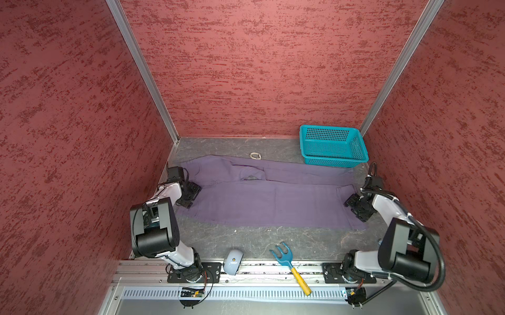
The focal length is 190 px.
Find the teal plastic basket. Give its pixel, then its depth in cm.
(338, 146), 120.2 cm
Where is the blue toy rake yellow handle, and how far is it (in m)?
(287, 258), 0.772 m
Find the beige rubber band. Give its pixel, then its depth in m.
(255, 156), 1.147 m
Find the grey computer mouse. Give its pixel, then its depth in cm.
(233, 260), 69.8 cm
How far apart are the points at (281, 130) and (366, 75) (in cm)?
53.7
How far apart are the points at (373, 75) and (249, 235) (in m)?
0.982
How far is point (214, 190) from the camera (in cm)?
99.4
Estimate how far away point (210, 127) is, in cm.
121.5
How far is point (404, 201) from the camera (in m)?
0.890
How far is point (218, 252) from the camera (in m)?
0.805
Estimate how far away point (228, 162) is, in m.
1.078
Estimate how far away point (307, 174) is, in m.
1.059
